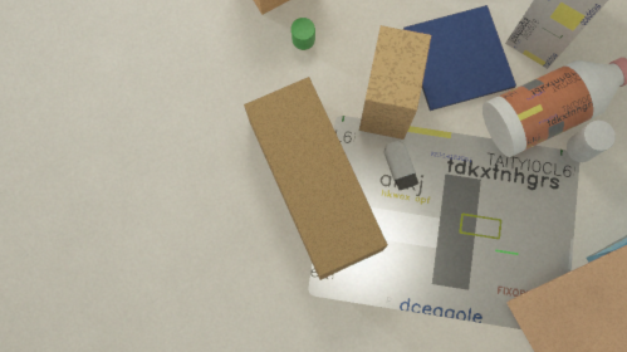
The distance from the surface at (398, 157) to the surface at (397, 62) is 13 centimetres.
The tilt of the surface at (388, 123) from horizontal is 90 degrees.
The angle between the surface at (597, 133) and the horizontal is 0 degrees.
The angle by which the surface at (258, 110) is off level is 0 degrees.
